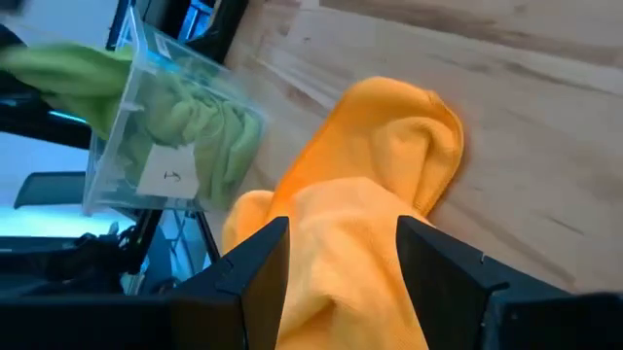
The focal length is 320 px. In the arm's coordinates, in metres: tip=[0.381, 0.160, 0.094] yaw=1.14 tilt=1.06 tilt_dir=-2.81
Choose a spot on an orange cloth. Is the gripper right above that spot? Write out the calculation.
Orange cloth: at (370, 175)
Going straight down, the gripper lands at: (483, 248)
Error right in the picture ≈ -0.069 m
Error up in the picture ≈ 0.057 m
Picture right, in the arm's axes = (cos(yaw), sin(yaw)) = (cos(1.14), sin(1.14)) = (0.418, 0.909)
Picture up, in the arm's axes = (-sin(yaw), cos(yaw)) = (-0.909, 0.418)
Move = error right · picture right + error up · picture up = -0.069 · (0.418, 0.909) + 0.057 · (-0.909, 0.418) = (-0.081, -0.039) m
Goal = tip + move = (0.381, 0.160) + (-0.081, -0.039) = (0.300, 0.121) m
Length of the move = √((-0.081)² + (-0.039)²) = 0.090 m
Lined up (within 0.02 m)? 0.090 ≥ 0.02, so no
